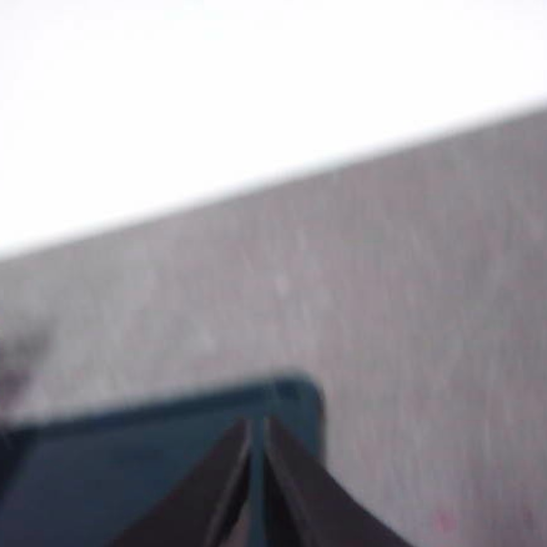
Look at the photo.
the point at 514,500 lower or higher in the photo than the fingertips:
lower
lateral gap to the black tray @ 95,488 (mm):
left 99
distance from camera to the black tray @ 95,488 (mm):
351
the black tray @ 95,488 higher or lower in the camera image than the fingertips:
lower
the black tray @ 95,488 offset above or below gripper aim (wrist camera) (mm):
down 165
